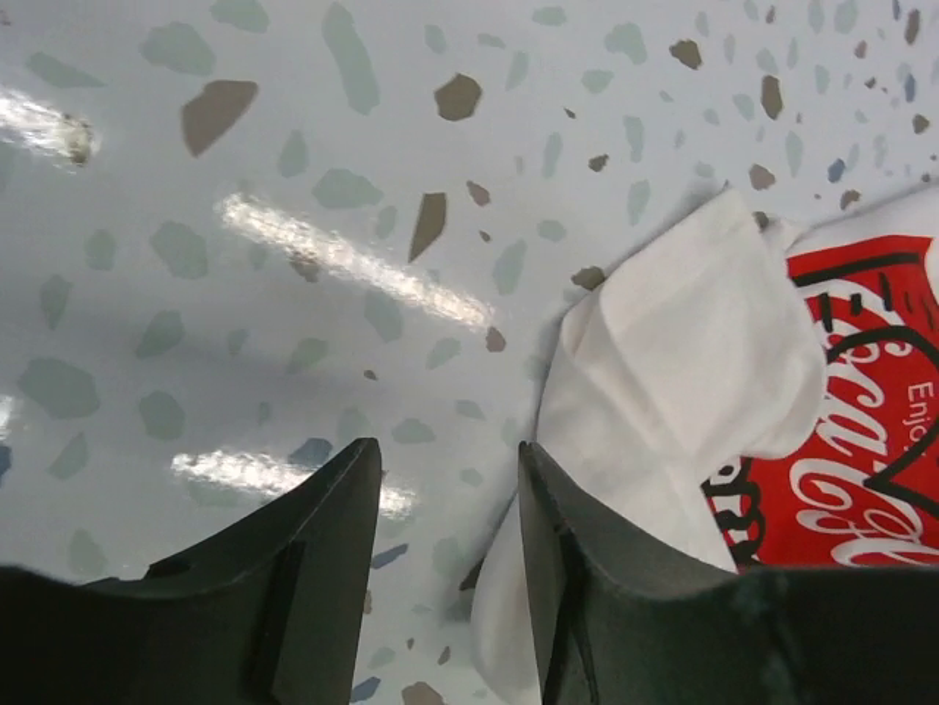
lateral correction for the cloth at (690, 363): Right by 10.0 cm.
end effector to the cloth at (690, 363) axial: 8.2 cm.
